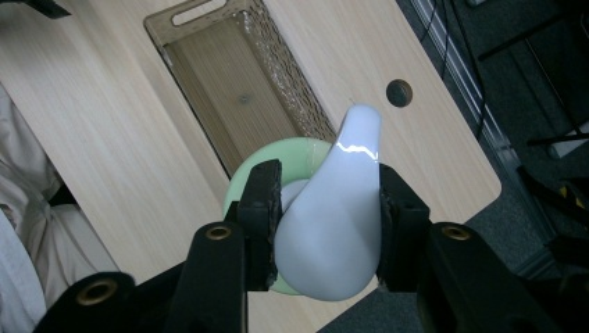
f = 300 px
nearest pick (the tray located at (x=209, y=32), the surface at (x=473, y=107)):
the tray located at (x=209, y=32)
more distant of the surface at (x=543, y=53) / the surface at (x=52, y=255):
the surface at (x=543, y=53)
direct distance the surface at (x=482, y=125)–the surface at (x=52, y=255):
1.44 meters
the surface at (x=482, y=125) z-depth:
1.26 meters
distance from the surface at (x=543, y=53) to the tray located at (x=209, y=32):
1.55 meters
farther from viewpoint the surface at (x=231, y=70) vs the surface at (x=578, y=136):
the surface at (x=578, y=136)
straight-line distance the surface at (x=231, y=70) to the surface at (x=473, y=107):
1.16 meters
